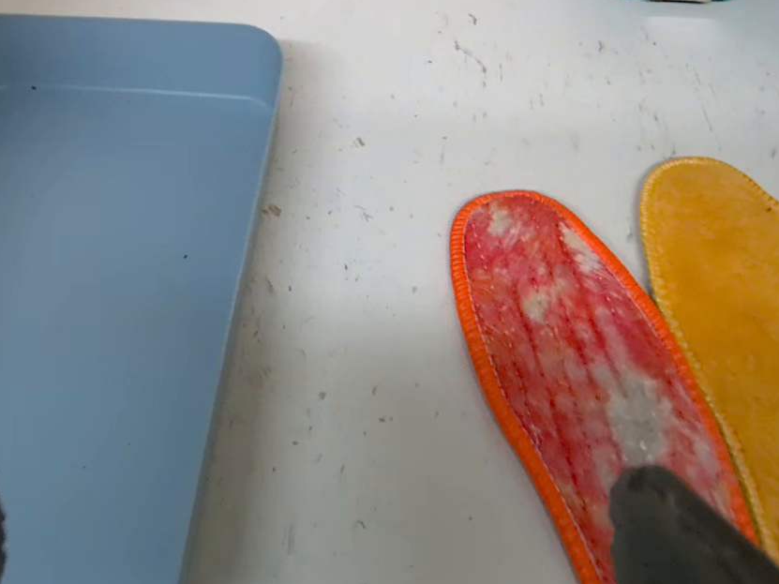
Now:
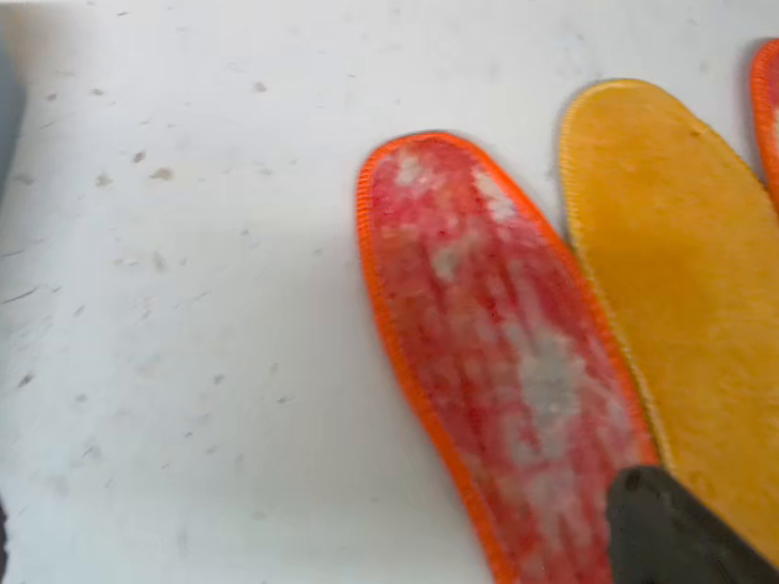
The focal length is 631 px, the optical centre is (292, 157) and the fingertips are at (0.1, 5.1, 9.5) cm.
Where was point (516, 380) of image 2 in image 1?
[606, 417]
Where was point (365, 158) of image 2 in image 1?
[458, 209]
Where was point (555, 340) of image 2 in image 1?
[642, 384]
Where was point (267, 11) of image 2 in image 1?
[367, 78]
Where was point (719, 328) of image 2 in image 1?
out of view
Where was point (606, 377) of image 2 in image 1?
[693, 420]
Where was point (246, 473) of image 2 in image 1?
[349, 485]
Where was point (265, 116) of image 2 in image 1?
[365, 167]
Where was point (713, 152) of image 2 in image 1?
out of view
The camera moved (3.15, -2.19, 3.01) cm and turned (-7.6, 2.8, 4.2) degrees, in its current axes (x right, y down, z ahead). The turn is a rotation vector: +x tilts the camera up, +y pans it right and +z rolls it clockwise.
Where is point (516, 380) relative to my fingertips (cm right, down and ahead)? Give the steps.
Match in image 1: (606, 417)
Lens distortion: small
Corrected for the turn = (606, 417) rotated by (7.6, -2.8, -4.2) degrees = (570, 298)
Shift in y = 298 - 380 = -82 px
Pixels from centre = 298 - 157 = 141 px
Depth = (focal length * move down - pixels from centre * move ahead) / shift = (631 * (-2.19) - 141 * 3.01) / (-82) = (-1381.89 - 424.41) / (-82) = -1806.3 / (-82) = 22.0 cm
Right of the camera ≈ 7.8 cm
Down from the camera ≈ 7.3 cm
From the fingertips = (right, down, depth) - fingertips = (7.8, 7.3, 22.0) - (0.1, 5.1, 9.5) = (7.7, 2.2, 12.5) cm
Between the fingers? no
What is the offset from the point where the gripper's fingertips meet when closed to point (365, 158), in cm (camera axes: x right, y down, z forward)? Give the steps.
Match in image 1: (458, 209)
Lens distortion: small
Corrected for the turn = (458, 209) rotated by (7.6, -2.8, -4.2) degrees = (426, 114)
Shift in x = 426 - 365 = 61 px
Pixels from centre = 426 - 292 = 134 px
Depth = (focal length * move right - pixels from centre * move ahead) / shift = (631 * 3.15 - 134 * 3.01) / 61 = (1987.65 - 403.34) / 61 = 1584.31 / 61 = 26.0 cm
Right of the camera = (x - centre x) * depth / focal length = (365 - 292) * 26.0 / 631 = 3.0 cm
Down from the camera = (y - centre y) * depth / focal length = (158 - 157) * 26.0 / 631 = 0.0 cm
From the fingertips = (right, down, depth) - fingertips = (3.0, 0.0, 26.0) - (0.1, 5.1, 9.5) = (2.9, -5.1, 16.5) cm
Between the fingers? no
